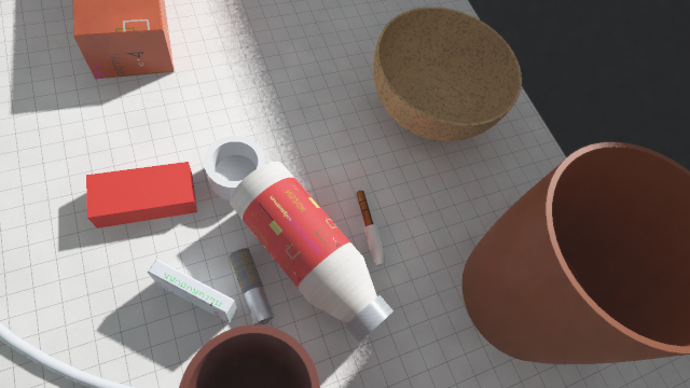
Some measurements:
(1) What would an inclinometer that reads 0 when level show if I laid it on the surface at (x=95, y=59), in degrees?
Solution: 90
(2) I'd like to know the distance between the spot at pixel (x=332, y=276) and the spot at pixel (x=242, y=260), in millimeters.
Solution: 67
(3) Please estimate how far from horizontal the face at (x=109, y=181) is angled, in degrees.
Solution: 0
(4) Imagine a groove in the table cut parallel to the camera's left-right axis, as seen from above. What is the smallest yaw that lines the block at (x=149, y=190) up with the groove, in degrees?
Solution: 14
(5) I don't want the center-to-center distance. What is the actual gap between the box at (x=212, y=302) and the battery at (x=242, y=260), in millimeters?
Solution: 6
